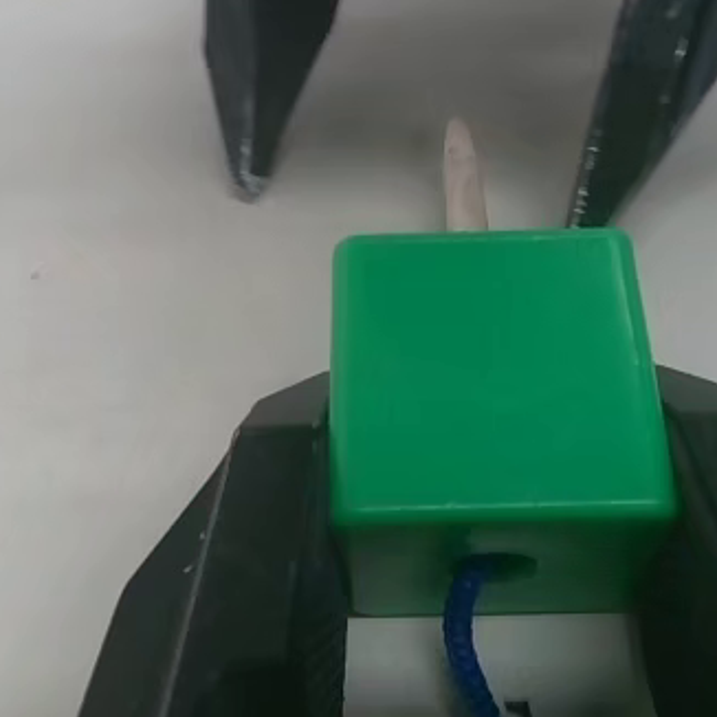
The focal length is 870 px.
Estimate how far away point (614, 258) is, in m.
0.082
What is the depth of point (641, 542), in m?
0.073
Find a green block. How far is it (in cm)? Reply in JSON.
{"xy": [500, 414], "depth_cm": 7.4}
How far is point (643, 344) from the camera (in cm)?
7.8
